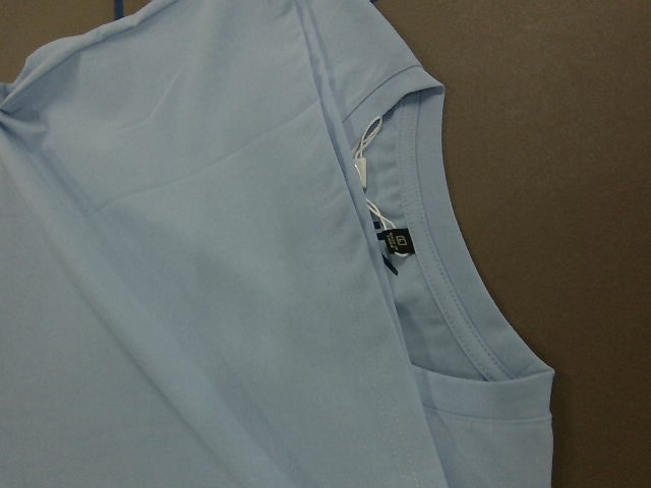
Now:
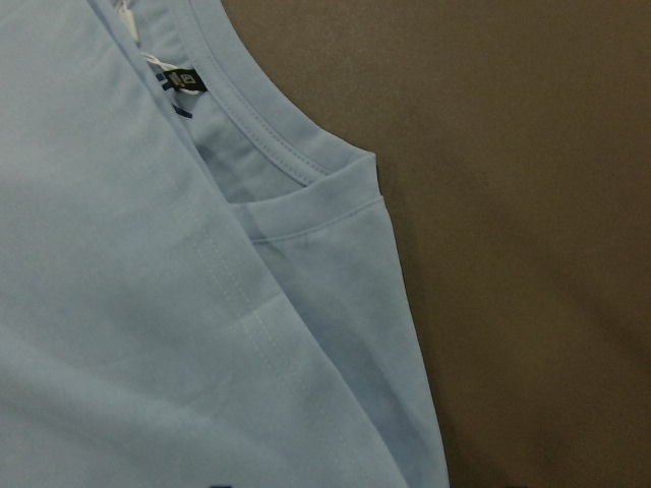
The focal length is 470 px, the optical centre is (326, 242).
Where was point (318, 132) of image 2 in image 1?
[506, 328]
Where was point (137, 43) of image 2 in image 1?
[364, 188]
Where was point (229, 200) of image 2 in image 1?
[412, 362]
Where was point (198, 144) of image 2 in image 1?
[398, 303]
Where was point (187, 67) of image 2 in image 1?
[402, 226]
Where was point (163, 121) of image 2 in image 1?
[372, 271]
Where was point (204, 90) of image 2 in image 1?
[412, 253]
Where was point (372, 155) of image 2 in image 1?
[551, 371]
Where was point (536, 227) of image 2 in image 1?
out of view
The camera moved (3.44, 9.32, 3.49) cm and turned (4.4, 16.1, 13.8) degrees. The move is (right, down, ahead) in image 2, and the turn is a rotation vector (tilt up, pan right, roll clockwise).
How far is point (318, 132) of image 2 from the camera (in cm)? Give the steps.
Match in image 1: (506, 328)
Lens distortion: small
With the camera's turn undone = (506, 328) rotated by (-4.4, -16.1, -13.8) degrees = (387, 331)
Parallax in y = 331 - 132 = 199 px
Pixels from centre = 331 - 242 = 89 px
Depth = (focal length * move down - pixels from centre * move ahead) / parallax = (470 * 9.32 - 89 * 3.49) / 199 = (4380.4 - 310.61) / 199 = 4069.79 / 199 = 20.5 cm
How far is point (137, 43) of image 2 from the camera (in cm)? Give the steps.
Match in image 1: (364, 188)
Lens distortion: small
With the camera's turn undone = (364, 188) rotated by (-4.4, -16.1, -13.8) degrees = (222, 232)
Parallax in y = 232 - 43 = 189 px
Pixels from centre = 232 - 242 = -10 px
Depth = (focal length * move down - pixels from centre * move ahead) / parallax = (470 * 9.32 - (-10) * 3.49) / 189 = (4380.4 - (-34.9)) / 189 = 4415.3 / 189 = 23.4 cm
